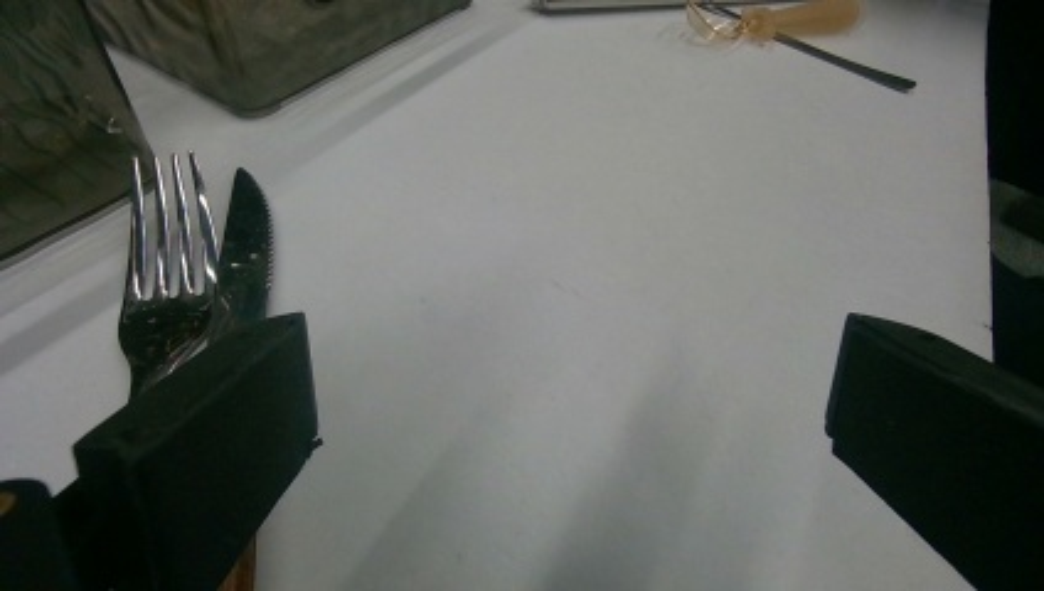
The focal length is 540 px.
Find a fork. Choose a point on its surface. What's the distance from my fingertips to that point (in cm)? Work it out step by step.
Where the fingertips would meet: at (567, 331), depth: about 11.4 cm
Fork: at (168, 296), depth: about 14.8 cm
Ahead = object depth - fingertip depth = 14.8 - 11.4 = 3.4 cm
Right of the fingertips: about -10.8 cm
Down from the fingertips: about -0.7 cm
Straight-line distance = sqrt(ahead^2 + right^2 + down^2) = sqrt(3.4^2 + (-10.8)^2 + (-0.7)^2) = 11.3 cm
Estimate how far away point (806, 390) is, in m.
0.160
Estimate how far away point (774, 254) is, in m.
0.195
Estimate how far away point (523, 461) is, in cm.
13.6
